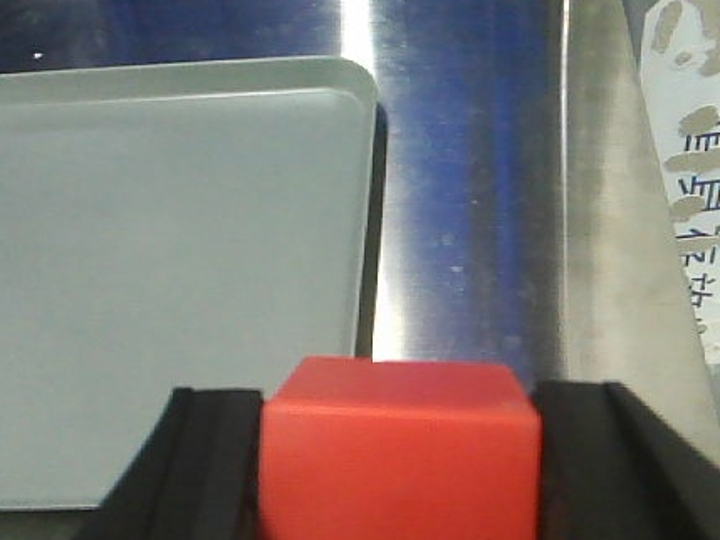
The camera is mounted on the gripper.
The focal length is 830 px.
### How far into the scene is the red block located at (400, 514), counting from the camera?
9.7 centimetres

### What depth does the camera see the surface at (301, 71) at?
43.7 centimetres

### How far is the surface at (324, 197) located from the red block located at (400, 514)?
29.9 centimetres

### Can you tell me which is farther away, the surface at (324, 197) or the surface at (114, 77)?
the surface at (114, 77)

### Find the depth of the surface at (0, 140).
45.0 centimetres

